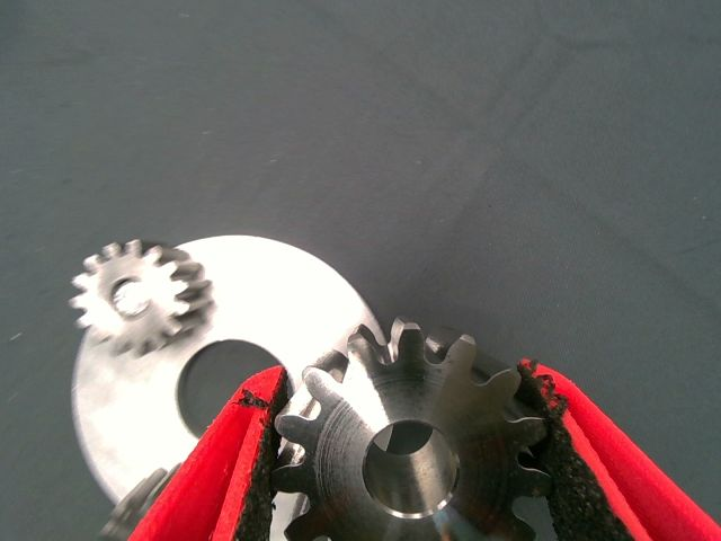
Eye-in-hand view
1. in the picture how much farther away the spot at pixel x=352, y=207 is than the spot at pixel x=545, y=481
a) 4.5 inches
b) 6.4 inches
a) 4.5 inches
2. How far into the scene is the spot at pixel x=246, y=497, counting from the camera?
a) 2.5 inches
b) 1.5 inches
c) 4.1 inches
a) 2.5 inches
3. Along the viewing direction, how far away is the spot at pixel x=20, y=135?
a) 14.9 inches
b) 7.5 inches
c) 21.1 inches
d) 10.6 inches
b) 7.5 inches
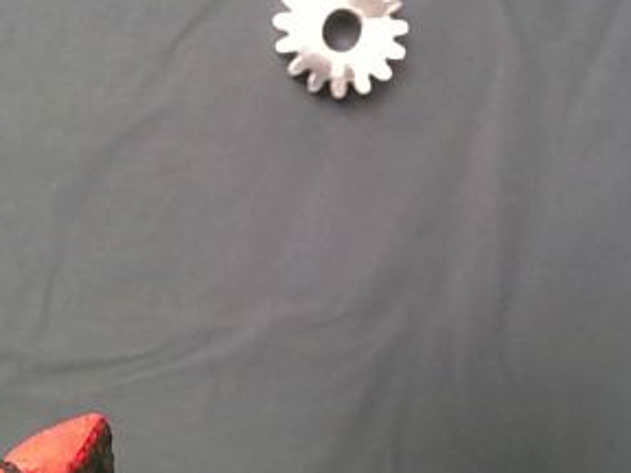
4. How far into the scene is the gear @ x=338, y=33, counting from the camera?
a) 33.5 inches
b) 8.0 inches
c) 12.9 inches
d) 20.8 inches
c) 12.9 inches
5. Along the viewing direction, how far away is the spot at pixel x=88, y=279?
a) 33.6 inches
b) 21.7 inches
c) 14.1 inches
c) 14.1 inches
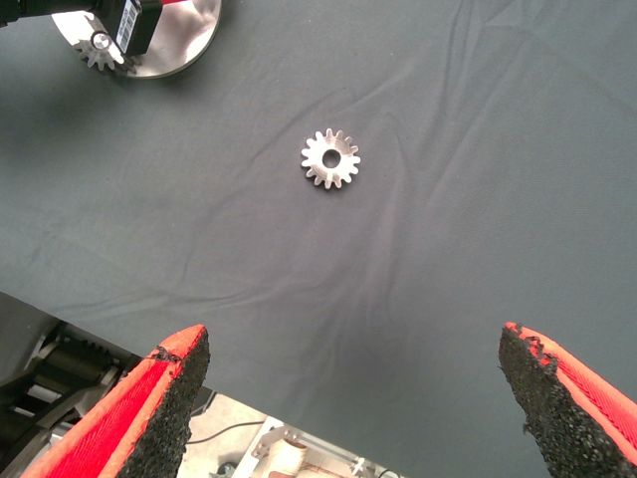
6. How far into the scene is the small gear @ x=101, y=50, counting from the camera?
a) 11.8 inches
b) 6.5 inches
a) 11.8 inches
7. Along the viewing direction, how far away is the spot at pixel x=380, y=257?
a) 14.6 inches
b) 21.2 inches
a) 14.6 inches
